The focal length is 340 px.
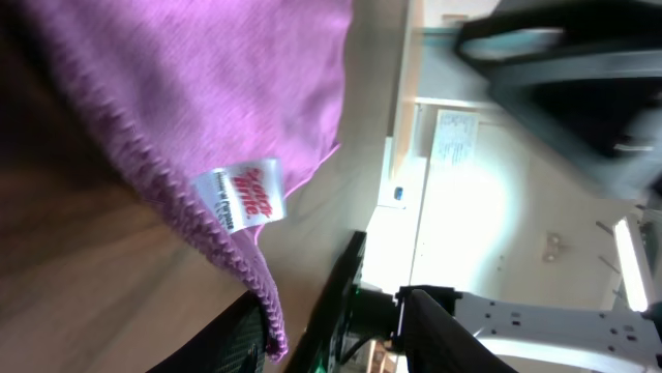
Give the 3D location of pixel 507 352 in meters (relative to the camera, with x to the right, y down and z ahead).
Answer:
(0.195, 0.187, 0.376)

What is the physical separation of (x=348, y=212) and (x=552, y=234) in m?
3.368

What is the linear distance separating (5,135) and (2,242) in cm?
2.5

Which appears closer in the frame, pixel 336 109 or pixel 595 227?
pixel 336 109

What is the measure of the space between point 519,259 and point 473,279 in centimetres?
48.0

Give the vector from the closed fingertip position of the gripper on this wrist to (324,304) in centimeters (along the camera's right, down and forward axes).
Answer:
(-1.2, 11.0, 31.7)

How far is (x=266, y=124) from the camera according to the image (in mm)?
180

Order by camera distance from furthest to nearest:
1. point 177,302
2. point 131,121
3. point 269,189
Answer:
point 269,189 → point 177,302 → point 131,121

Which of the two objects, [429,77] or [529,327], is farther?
[429,77]

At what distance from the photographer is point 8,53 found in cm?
7.3

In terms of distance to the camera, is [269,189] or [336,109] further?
[336,109]

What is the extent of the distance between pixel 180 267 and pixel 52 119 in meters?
0.079

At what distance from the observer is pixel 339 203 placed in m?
0.457

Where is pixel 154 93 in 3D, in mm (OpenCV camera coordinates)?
(-60, -31, 111)

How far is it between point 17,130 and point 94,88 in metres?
0.020

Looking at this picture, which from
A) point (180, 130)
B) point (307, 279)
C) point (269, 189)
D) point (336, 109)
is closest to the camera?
point (180, 130)

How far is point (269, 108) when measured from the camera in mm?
181

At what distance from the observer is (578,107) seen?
129 mm

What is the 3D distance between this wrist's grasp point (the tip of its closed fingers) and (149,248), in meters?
0.074

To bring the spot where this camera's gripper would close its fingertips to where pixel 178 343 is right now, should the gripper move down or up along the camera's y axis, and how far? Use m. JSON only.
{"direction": "down", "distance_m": 0.037}

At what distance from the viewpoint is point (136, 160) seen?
0.342 ft

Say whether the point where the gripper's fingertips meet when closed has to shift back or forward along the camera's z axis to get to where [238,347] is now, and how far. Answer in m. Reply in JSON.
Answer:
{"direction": "back", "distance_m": 0.025}

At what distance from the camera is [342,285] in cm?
44.1

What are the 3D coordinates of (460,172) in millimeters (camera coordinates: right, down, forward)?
(1189, -136, 3157)

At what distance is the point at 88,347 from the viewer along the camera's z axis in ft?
0.344

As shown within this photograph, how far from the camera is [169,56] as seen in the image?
114 millimetres

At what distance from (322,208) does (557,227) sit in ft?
11.529
